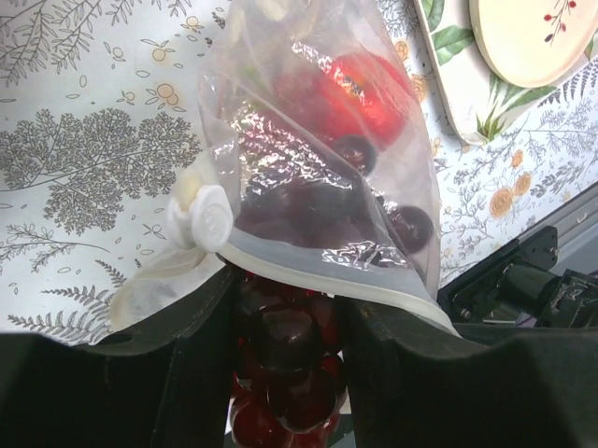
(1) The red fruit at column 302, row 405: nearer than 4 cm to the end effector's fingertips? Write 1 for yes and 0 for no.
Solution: 0
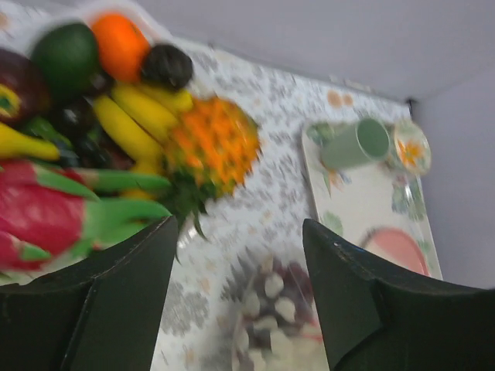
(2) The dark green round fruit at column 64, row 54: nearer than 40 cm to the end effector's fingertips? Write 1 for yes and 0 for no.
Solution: 1
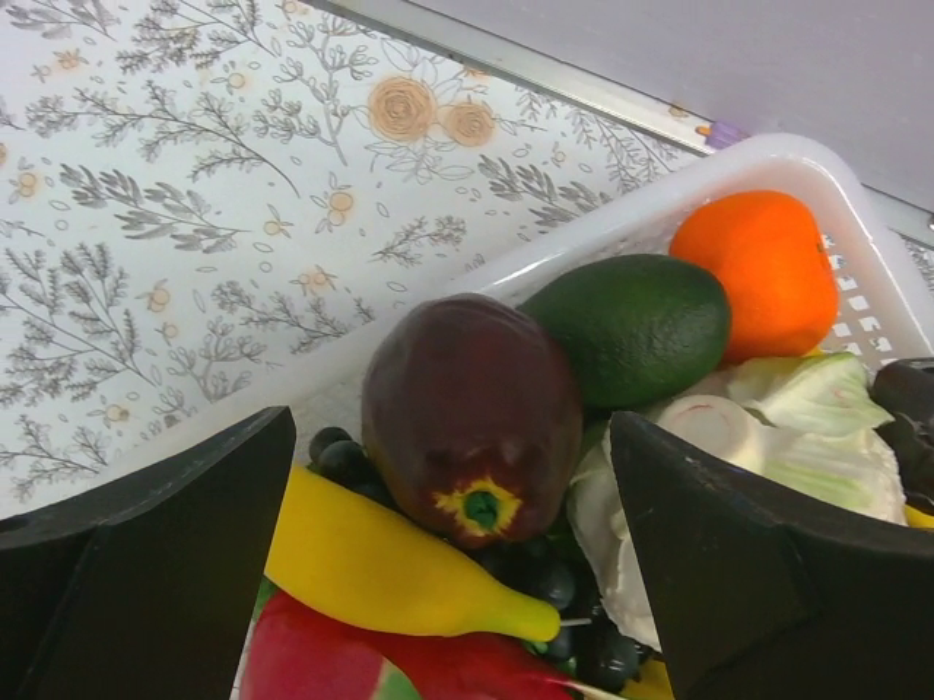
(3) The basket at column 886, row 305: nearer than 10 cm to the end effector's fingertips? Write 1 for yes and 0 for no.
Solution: 0
